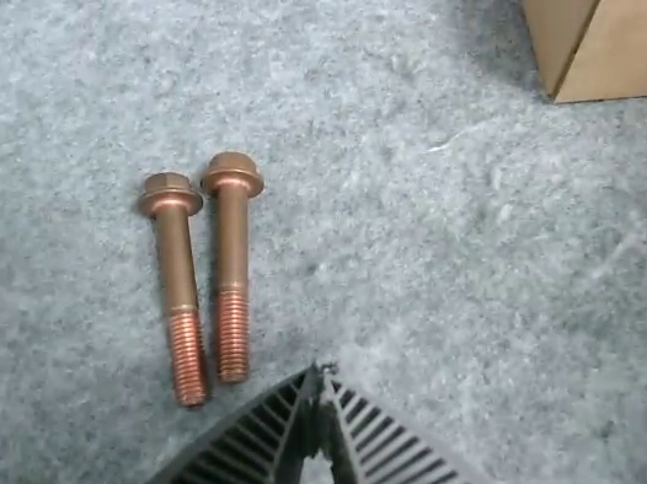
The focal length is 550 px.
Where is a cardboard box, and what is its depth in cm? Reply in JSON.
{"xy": [600, 48], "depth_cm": 17.8}
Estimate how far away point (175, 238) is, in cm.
17.6
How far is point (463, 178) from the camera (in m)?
0.191
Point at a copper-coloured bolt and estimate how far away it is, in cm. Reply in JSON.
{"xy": [231, 178], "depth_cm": 17.9}
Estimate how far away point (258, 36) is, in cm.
21.8
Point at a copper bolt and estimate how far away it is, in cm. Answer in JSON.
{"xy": [169, 199], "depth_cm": 17.8}
